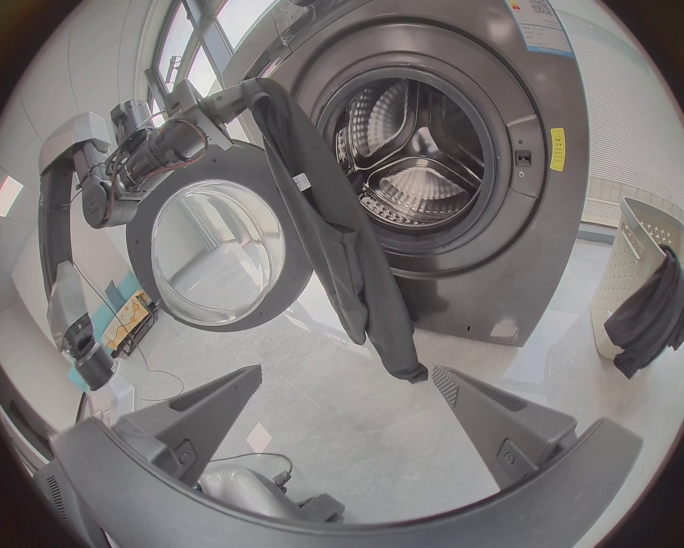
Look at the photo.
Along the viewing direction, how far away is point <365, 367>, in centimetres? about 51.8 centimetres
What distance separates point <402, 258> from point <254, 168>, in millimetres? about 353 millimetres
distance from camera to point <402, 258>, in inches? about 15.3 inches
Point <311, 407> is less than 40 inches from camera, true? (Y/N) Y
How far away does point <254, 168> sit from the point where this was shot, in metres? about 0.306 metres
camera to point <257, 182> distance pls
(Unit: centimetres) about 32.1 centimetres
